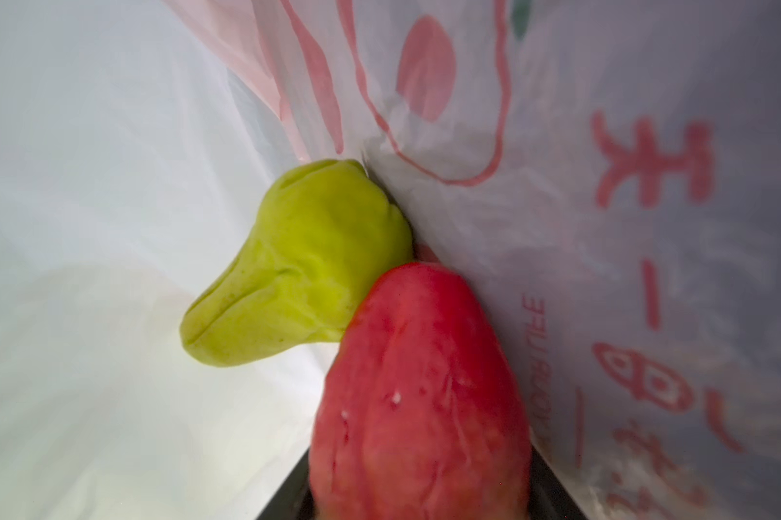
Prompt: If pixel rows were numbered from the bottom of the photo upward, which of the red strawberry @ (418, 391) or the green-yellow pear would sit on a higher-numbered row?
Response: The green-yellow pear

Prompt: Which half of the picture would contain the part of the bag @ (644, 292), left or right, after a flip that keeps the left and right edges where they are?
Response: Right

